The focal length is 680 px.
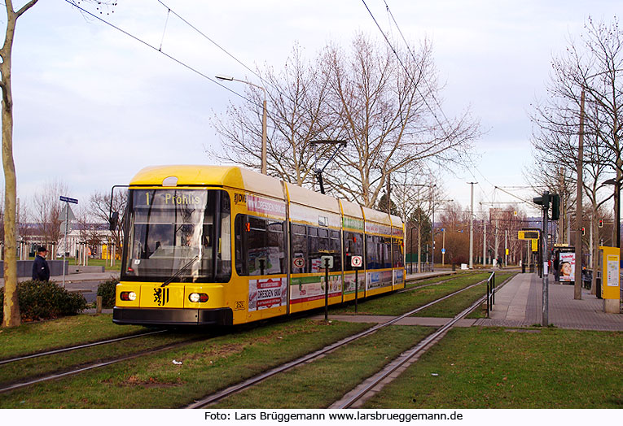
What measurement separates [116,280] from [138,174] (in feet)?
16.7

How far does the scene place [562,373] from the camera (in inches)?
379

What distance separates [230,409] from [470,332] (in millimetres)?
9246

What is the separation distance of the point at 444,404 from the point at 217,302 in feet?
20.0

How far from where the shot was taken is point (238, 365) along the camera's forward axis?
32.8 feet

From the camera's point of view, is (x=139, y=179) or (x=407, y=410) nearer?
(x=407, y=410)

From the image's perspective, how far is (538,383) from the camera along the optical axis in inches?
348

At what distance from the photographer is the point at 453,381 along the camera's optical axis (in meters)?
8.92

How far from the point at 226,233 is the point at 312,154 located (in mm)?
21141

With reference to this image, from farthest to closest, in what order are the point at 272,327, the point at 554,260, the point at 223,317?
the point at 554,260
the point at 272,327
the point at 223,317

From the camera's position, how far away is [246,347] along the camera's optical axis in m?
11.9

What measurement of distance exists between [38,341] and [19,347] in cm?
75

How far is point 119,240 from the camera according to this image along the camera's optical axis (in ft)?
171

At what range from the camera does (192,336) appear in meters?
13.7

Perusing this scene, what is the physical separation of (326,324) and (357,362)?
582 centimetres

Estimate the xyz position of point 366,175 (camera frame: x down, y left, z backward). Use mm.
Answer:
(-2116, -3049, -37875)

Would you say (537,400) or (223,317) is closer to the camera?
(537,400)

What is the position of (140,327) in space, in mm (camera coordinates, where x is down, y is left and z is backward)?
(2598, 3883, -15391)

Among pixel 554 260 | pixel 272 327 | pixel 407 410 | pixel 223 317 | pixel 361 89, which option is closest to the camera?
pixel 407 410

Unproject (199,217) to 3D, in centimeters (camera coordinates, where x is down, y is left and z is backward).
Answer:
(9, 213, -1294)

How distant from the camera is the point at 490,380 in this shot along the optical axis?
29.5 ft

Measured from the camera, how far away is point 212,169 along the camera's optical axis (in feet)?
44.2

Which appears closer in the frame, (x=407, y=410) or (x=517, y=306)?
(x=407, y=410)
